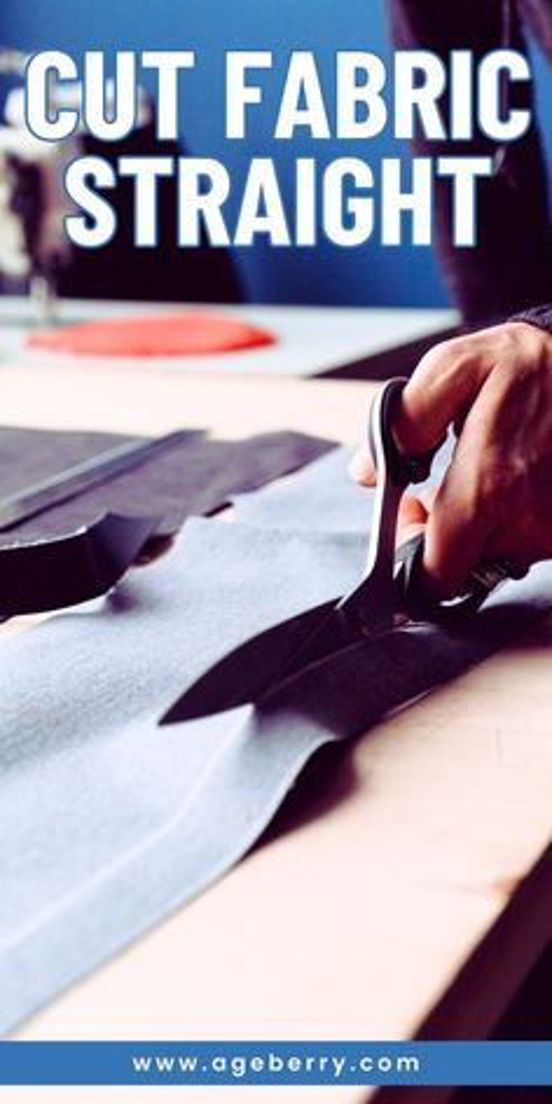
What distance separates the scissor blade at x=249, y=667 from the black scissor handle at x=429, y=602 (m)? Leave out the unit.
0.19
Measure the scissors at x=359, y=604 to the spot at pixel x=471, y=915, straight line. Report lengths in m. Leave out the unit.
0.29
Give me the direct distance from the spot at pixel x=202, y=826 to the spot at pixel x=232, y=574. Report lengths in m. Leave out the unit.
0.38
